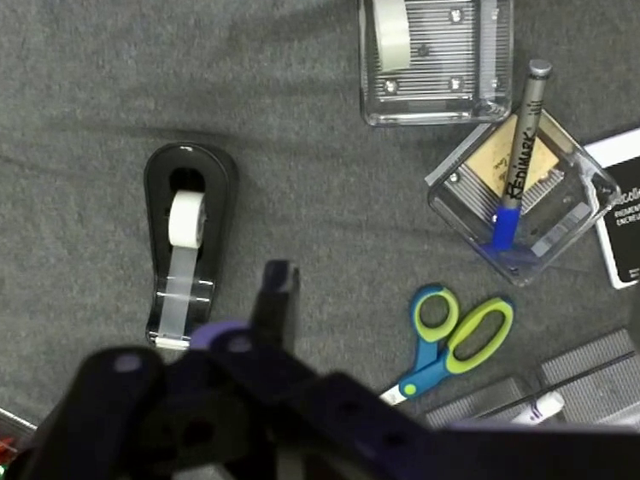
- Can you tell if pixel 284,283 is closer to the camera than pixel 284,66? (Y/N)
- Y
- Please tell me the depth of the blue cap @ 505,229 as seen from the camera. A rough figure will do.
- The camera is 49 cm from the blue cap @ 505,229.
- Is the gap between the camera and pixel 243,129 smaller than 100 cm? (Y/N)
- Y
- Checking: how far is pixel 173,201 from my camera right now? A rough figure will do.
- Depth: 47 cm.
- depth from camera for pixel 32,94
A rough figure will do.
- Depth: 51 cm.
